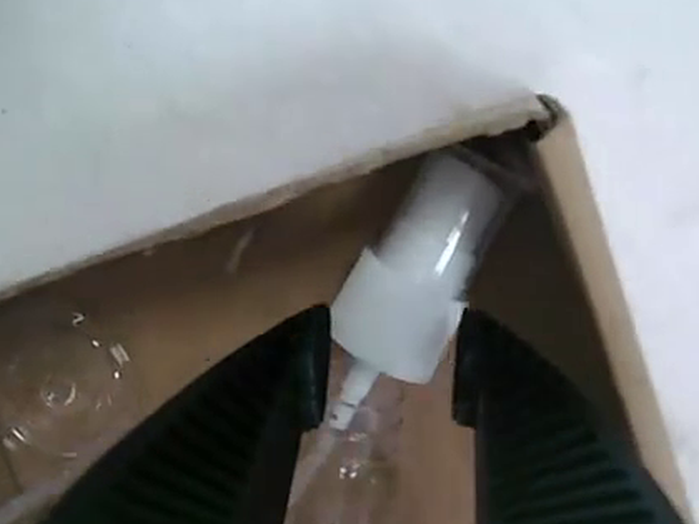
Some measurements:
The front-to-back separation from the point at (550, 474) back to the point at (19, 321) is 9.1 cm.
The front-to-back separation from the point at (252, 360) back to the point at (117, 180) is 4.9 cm.
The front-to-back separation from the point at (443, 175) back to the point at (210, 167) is 2.3 cm.
